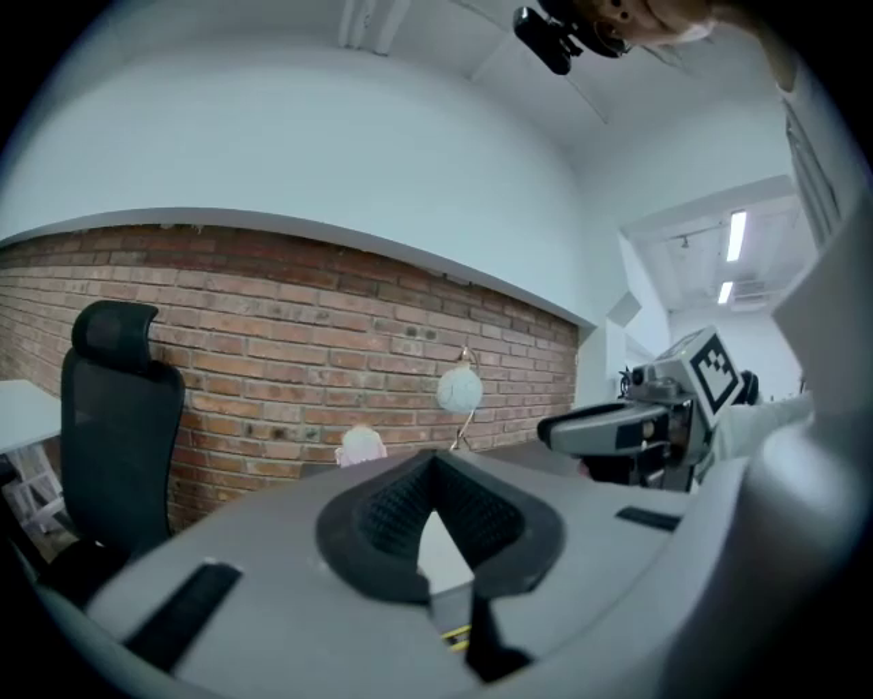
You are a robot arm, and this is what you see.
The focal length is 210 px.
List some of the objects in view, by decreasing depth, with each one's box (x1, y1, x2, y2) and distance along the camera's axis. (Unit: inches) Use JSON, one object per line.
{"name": "white globe lamp", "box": [436, 348, 483, 449], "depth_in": 21.1}
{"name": "pink white plush toy", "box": [336, 426, 387, 468], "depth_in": 17.2}

